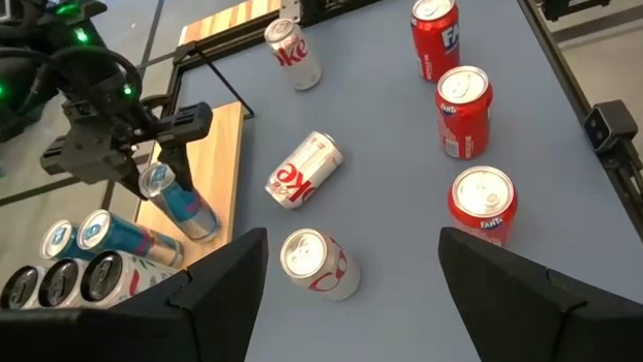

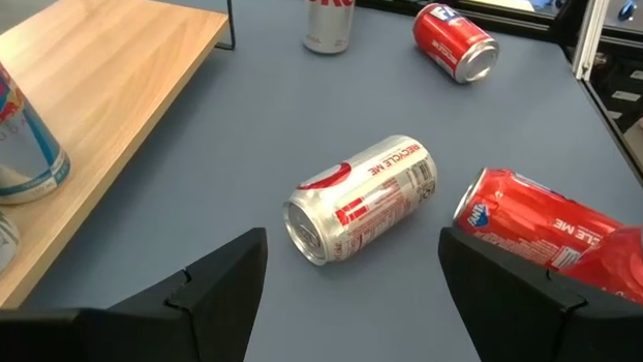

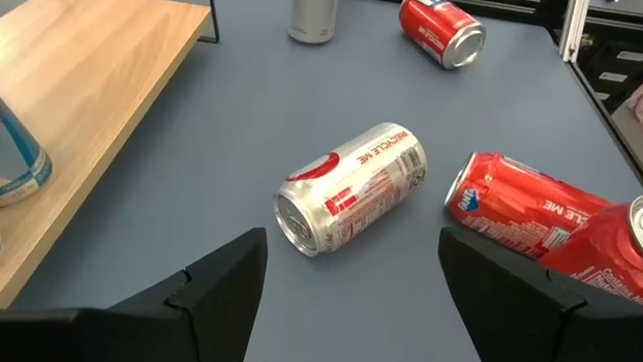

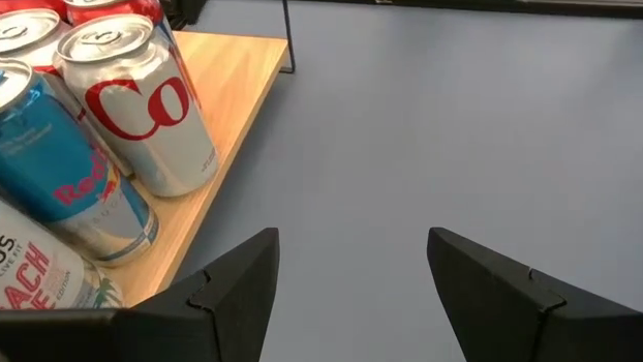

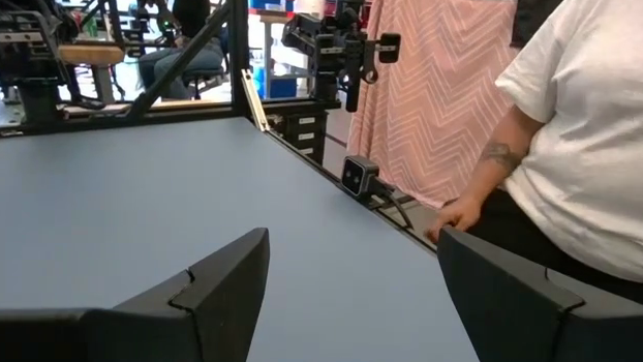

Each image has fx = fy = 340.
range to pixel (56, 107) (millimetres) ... 585
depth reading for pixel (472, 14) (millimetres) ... 1888
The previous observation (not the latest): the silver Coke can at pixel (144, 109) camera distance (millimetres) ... 203
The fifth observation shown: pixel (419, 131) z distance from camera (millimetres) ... 2282
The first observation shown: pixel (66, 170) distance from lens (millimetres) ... 307
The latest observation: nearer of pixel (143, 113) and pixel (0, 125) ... pixel (0, 125)
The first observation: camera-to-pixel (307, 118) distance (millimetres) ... 603
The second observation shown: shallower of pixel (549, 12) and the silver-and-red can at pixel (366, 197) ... silver-and-red can at pixel (366, 197)
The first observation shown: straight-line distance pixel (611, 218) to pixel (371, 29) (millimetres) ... 494
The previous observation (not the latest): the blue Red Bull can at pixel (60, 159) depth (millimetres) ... 166
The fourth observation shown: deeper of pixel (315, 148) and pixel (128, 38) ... pixel (315, 148)
